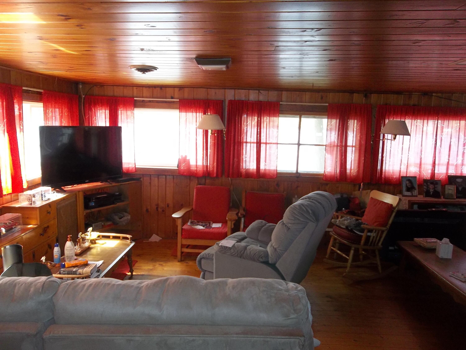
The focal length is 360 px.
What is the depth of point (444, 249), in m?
3.361
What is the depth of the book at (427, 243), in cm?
390.1
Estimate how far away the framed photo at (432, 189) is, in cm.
477.7
